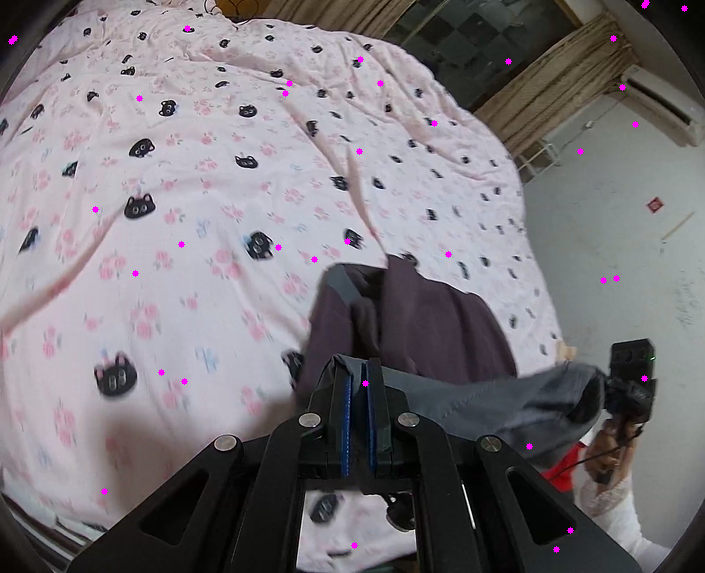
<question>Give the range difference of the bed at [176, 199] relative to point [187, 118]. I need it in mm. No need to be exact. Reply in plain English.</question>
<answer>Roughly -48 millimetres.</answer>
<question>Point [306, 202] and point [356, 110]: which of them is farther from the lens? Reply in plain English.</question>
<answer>I'd go with point [356, 110].</answer>
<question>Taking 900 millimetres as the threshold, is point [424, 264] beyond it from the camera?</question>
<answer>no</answer>
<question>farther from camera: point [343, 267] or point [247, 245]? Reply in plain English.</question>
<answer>Point [343, 267] is farther.</answer>
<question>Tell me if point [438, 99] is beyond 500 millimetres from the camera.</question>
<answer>yes</answer>
